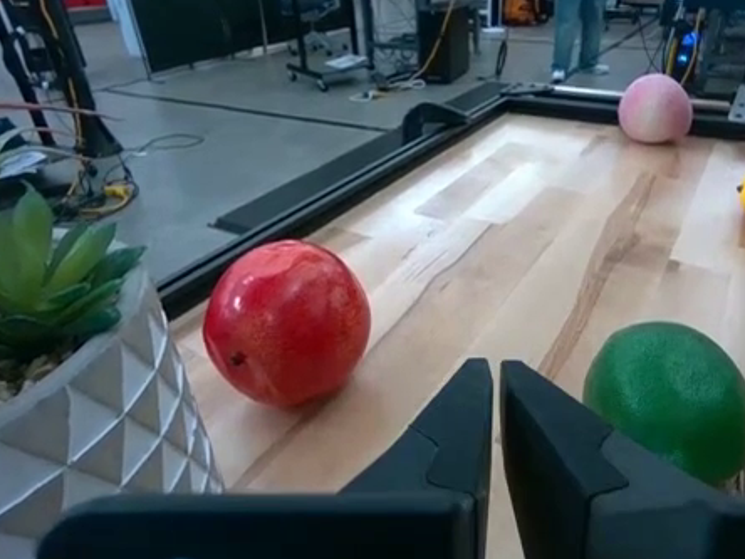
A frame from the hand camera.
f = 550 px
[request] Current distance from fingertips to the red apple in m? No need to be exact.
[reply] About 0.16 metres.
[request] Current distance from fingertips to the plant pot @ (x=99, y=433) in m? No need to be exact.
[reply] About 0.12 metres.
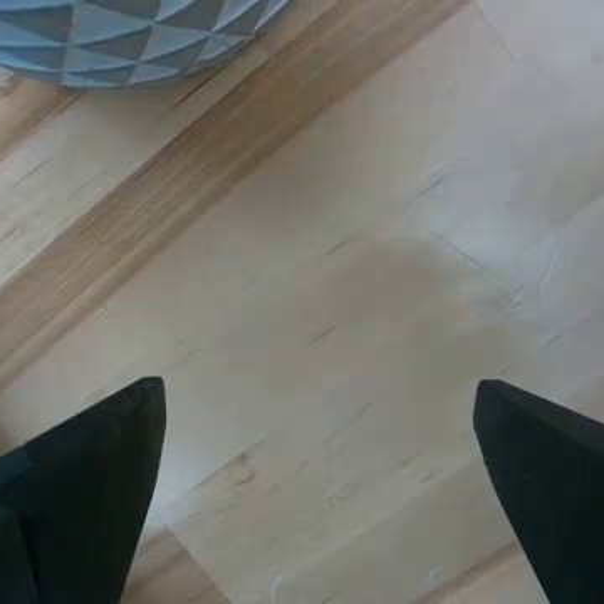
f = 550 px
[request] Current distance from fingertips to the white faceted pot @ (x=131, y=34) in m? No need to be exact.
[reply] About 0.08 metres.
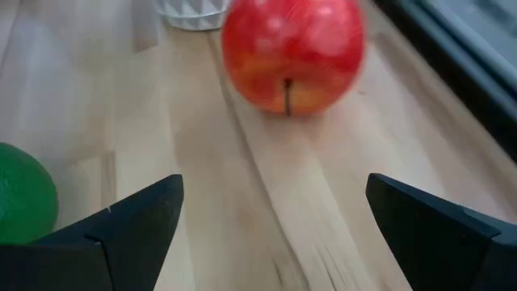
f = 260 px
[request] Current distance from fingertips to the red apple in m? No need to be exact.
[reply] About 0.08 metres.
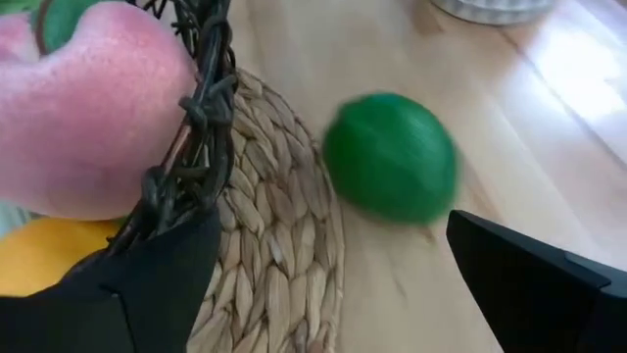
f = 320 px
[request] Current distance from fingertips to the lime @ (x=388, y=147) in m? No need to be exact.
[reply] About 0.08 metres.
